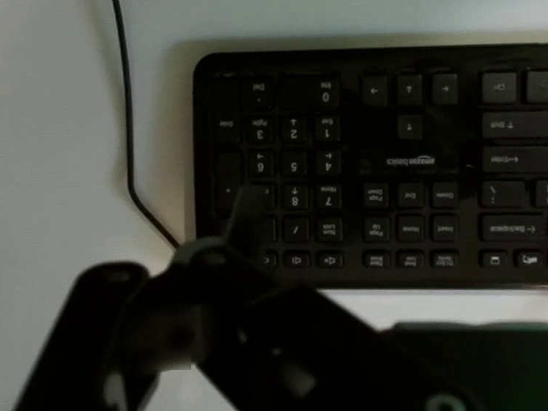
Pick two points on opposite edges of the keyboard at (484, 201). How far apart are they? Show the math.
Physical size ≈ 13.5 cm
Opposite edges: (480, 45), (487, 287)
Apparent size = √((487 - 480)² + (287 - 45)²) = 242 px
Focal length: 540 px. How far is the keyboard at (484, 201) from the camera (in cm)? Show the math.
Distance from the camera = focal length · physical size / apparent size = 540 · 13.5 / 242 = 30.1 cm
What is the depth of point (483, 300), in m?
0.326
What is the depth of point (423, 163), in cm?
29.8
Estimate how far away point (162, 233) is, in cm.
33.3
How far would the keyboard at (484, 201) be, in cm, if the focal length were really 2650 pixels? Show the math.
Distance from the camera = focal length · physical size / apparent size = 2650 · 13.5 / 242 = 147.8 cm
